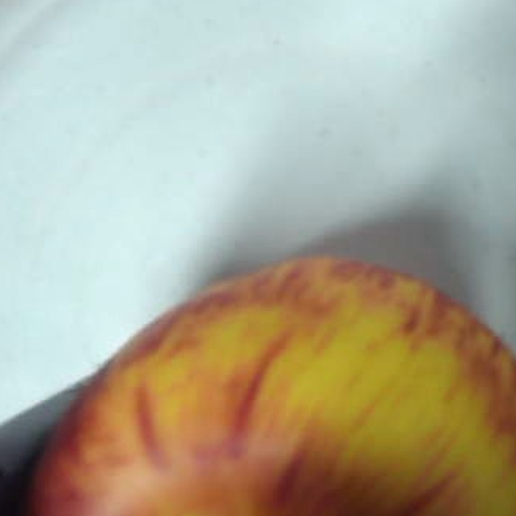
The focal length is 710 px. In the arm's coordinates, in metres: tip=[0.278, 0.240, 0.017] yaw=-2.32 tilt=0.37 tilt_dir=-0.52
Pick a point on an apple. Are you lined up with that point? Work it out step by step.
Apple: pixel (318, 415)
Going straight down, the gripper lands at: (335, 384)
Gap right in the picture ≈ 0.002 m
Gap up in the picture ≈ 0.008 m, ignoring height (the point only appears below the landing spot because of the viewpoint)
Picture right, in the arm's axes = (cos(yaw), sin(yaw)) = (cos(-2.32), sin(-2.32)) = (-0.681, -0.732)
Picture up, in the arm's axes = (-sin(yaw), cos(yaw)) = (0.732, -0.681)
Move = gap right * picture right + gap up * picture up = 0.002 * (-0.681, -0.732) + 0.008 * (0.732, -0.681) = (0.004, -0.007) m
New position = tip + move = (0.278, 0.240) + (0.004, -0.007) = (0.282, 0.233) m
Length of the move = sqrt(0.004^2 + (-0.007)^2) = 0.008 m
Lined up (within 0.02 m)? 0.008 < 0.02, so yes
